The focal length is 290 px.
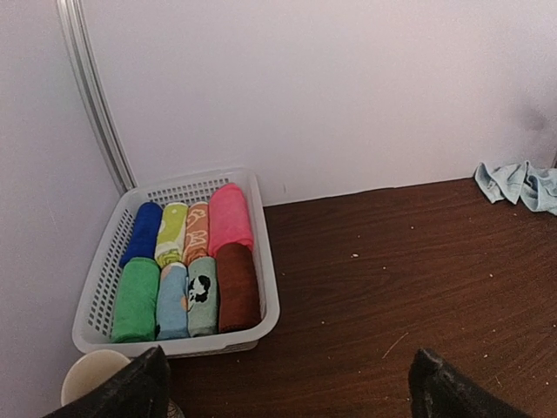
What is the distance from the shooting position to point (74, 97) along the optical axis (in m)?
0.362

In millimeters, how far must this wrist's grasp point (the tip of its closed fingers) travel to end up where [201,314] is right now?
283

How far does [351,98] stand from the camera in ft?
1.642

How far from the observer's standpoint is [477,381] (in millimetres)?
290

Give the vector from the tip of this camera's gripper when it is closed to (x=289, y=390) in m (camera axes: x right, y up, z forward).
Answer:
(0.003, -0.162, 0.229)

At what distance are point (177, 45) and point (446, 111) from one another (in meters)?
0.539

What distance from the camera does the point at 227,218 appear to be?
1.535 feet

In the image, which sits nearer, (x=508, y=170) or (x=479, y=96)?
(x=479, y=96)

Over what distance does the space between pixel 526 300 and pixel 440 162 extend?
36.7 centimetres

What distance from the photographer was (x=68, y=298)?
309 mm

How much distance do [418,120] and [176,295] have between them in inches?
21.68

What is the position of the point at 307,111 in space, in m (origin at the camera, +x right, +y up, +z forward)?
(0.039, 0.193, 0.506)

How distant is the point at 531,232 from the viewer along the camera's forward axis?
47.9 cm

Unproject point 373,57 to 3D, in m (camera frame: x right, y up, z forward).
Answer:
(0.156, 0.285, 0.455)

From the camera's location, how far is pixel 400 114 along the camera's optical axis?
529 millimetres

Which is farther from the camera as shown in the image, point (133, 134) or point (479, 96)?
point (479, 96)

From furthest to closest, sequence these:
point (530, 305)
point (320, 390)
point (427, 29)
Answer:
point (427, 29)
point (530, 305)
point (320, 390)

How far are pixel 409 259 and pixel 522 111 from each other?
1.710 ft

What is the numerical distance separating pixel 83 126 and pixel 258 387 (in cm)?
48.4

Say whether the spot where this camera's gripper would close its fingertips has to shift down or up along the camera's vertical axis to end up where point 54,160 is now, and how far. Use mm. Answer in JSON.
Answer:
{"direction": "up", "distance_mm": 132}

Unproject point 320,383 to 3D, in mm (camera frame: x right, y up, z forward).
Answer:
(43, -209, 327)

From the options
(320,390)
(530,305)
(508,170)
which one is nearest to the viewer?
(320,390)

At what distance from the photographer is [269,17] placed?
39.5 cm

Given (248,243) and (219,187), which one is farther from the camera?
(219,187)

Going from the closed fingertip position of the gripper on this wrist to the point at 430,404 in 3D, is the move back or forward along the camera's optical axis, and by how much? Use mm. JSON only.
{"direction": "back", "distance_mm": 17}

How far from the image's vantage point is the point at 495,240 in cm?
47.8

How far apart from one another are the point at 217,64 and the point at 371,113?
0.297 meters
